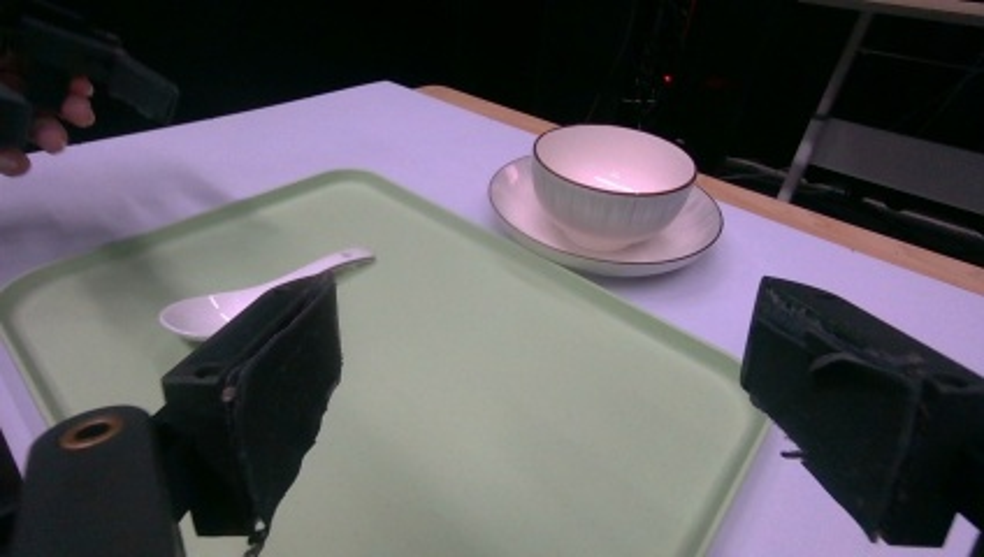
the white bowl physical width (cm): 10.2
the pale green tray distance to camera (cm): 25.0
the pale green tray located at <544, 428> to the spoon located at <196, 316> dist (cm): 19.7
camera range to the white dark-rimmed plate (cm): 37.2
